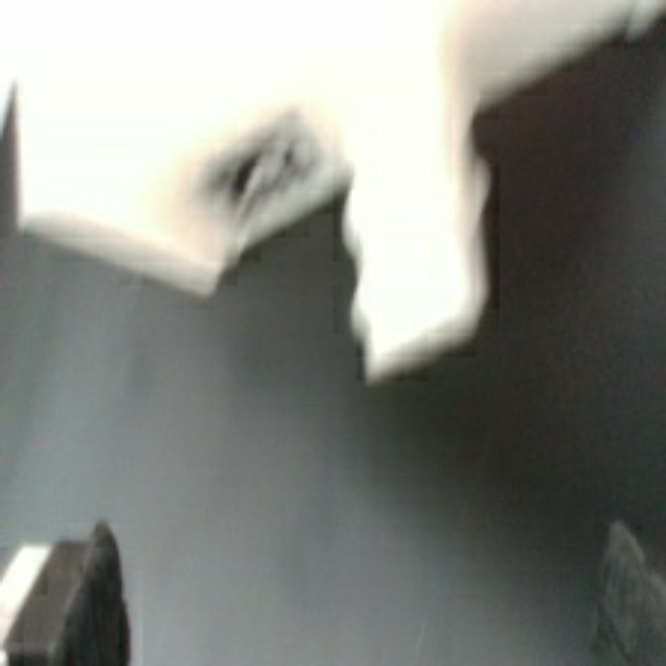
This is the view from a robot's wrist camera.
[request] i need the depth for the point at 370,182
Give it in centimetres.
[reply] ~9.1cm
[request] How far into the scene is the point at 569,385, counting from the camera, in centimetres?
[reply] ~10.8cm
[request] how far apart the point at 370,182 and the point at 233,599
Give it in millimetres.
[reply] ~79mm
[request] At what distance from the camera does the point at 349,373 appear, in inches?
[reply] ~4.9in
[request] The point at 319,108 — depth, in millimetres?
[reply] ~95mm
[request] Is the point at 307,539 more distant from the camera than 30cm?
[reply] nope
